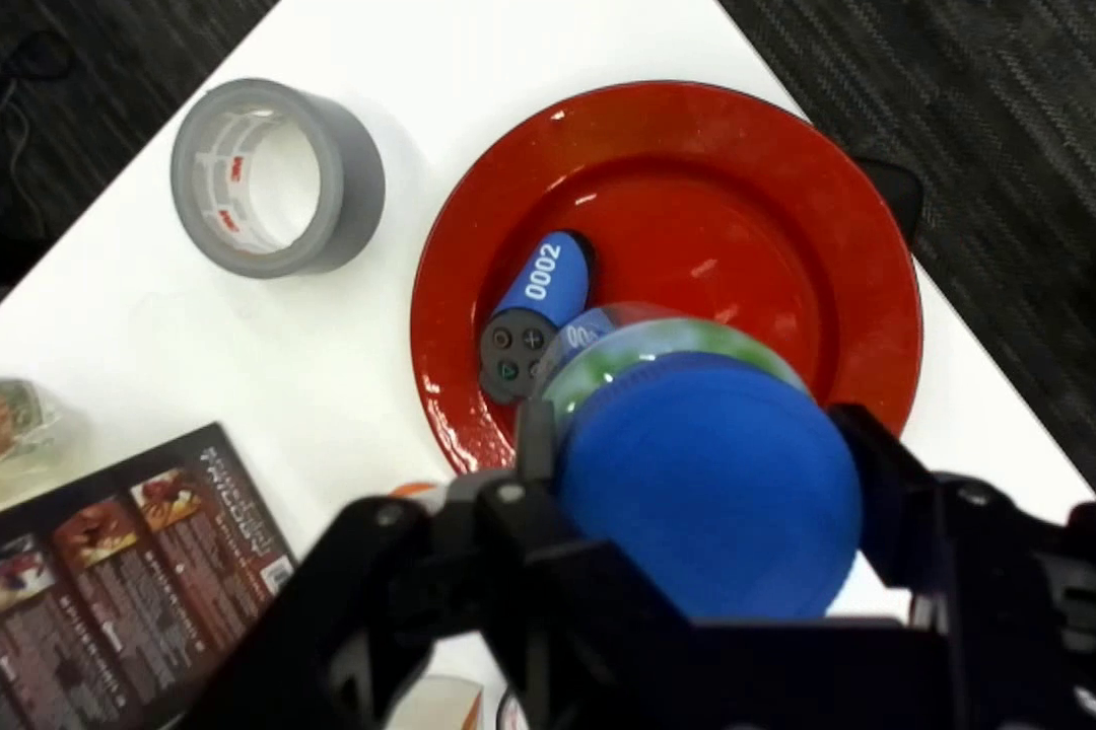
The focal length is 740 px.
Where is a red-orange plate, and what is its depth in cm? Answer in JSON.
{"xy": [732, 216], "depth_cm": 37.6}
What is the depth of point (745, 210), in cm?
37.4
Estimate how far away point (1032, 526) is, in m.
0.122
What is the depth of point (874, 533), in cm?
14.2
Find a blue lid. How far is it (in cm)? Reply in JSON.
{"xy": [704, 459], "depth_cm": 14.2}
